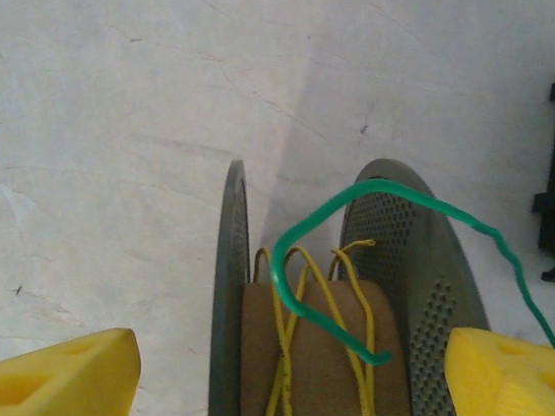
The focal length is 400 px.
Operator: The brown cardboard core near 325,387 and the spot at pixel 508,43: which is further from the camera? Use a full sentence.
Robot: Looking at the brown cardboard core near 325,387 and the spot at pixel 508,43, the one further back is the spot at pixel 508,43.
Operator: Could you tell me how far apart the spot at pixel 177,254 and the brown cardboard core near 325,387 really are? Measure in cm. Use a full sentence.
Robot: Between the spot at pixel 177,254 and the brown cardboard core near 325,387, the distance is 16 cm.
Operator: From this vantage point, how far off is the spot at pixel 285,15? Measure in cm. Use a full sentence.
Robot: From the viewpoint of this photo, the spot at pixel 285,15 is 30 cm away.
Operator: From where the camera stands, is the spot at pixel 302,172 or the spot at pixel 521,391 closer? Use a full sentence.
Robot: Comparing the spot at pixel 302,172 with the spot at pixel 521,391, the nearer to the camera is the spot at pixel 521,391.
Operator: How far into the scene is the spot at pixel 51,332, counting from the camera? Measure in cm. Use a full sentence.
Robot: The spot at pixel 51,332 lies at roughly 27 cm from the camera.
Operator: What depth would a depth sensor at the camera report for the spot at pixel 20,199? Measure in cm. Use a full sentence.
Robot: The spot at pixel 20,199 lies at roughly 28 cm from the camera.
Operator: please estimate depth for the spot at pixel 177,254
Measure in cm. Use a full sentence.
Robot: From where the picture was taken, the spot at pixel 177,254 is about 28 cm away.
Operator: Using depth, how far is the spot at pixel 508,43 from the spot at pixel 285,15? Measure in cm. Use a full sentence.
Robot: distance from the spot at pixel 508,43 to the spot at pixel 285,15 is roughly 18 cm
